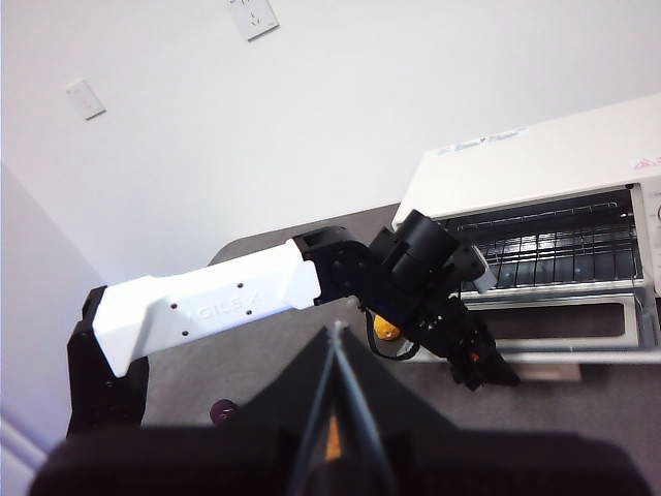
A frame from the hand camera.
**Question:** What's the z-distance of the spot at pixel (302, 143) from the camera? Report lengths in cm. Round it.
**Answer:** about 109 centimetres

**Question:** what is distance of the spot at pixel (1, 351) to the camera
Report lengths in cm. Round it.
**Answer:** about 131 centimetres

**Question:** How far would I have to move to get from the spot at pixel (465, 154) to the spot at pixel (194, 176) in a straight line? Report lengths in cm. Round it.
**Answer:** about 79 centimetres

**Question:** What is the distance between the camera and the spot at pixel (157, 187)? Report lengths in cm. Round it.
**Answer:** about 131 centimetres

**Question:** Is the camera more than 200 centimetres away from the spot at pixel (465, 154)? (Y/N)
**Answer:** N

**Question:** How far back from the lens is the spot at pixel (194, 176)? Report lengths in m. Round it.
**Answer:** about 1.24 metres

